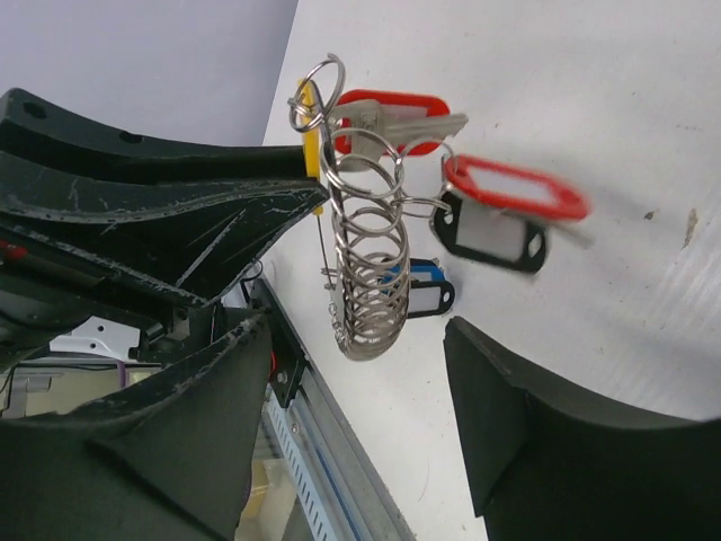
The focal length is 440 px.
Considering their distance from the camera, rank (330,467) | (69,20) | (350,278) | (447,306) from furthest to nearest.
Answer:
(69,20), (330,467), (447,306), (350,278)

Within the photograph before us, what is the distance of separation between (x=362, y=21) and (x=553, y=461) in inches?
18.19

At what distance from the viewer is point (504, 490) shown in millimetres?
90

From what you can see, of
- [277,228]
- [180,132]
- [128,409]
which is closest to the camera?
[128,409]

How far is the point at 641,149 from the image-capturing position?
0.186 meters

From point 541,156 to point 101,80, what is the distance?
0.634 m

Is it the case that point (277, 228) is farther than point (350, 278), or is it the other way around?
point (277, 228)

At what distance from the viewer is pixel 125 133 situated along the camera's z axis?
18.4 centimetres

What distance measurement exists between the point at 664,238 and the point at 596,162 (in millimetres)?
49

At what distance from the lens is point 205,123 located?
0.692 meters

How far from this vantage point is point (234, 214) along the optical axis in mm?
184

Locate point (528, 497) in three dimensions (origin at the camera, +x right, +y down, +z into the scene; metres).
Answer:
(0.030, 0.040, 0.077)

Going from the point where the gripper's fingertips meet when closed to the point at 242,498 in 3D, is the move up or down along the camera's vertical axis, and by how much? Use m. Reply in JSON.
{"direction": "down", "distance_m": 0.042}

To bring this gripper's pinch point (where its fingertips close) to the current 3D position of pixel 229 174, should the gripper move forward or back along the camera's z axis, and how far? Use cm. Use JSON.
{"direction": "forward", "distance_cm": 4.6}

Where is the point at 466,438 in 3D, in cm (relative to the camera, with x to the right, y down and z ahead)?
(2.9, 4.6, 12.0)

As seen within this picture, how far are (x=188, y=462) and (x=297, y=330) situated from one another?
0.405 meters

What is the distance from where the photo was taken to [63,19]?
567 millimetres

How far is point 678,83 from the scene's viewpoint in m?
0.177

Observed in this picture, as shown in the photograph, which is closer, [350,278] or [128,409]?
[128,409]

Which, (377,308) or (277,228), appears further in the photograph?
(277,228)

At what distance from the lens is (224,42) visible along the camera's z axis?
25.77 inches

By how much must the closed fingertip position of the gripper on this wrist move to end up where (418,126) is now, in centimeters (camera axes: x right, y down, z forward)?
(2.3, -7.4, 1.9)

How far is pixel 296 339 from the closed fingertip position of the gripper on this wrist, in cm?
34.6

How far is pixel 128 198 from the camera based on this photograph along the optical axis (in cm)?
16.5

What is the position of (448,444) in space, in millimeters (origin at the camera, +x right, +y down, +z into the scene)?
(52, 103, 264)

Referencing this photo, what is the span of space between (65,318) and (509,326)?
21.5 centimetres

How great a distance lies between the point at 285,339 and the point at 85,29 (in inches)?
19.69
